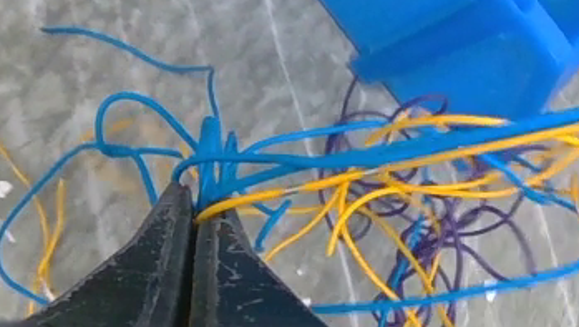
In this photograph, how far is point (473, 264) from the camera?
37.7cm

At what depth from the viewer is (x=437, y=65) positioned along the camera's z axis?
31.9 cm

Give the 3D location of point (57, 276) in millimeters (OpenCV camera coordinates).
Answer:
(-94, 45, 285)

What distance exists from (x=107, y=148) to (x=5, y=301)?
73 mm

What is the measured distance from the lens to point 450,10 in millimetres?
285

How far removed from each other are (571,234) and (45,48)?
29.5 cm

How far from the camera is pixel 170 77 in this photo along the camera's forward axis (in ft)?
1.04

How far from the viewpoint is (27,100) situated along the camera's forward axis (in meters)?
0.29

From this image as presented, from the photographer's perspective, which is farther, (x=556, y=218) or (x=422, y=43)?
(x=556, y=218)

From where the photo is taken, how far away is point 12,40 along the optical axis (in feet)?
0.95

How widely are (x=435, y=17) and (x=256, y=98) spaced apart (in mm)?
90

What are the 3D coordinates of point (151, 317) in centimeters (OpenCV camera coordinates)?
(-1.6, 1.8, 8.2)

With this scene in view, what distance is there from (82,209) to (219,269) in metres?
0.21

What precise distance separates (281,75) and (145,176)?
84mm

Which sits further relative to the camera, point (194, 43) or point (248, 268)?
point (194, 43)

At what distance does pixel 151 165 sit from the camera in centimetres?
30.8

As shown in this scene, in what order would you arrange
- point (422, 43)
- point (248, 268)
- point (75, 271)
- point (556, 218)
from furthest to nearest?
1. point (556, 218)
2. point (422, 43)
3. point (75, 271)
4. point (248, 268)

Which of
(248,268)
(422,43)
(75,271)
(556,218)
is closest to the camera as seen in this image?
(248,268)

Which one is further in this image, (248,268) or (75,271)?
(75,271)

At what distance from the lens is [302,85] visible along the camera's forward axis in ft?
1.14

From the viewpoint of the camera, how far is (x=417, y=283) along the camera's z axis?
14.13 inches

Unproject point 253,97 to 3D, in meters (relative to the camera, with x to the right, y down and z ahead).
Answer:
(-0.018, -0.031, 0.334)

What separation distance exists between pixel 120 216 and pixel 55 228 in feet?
0.09
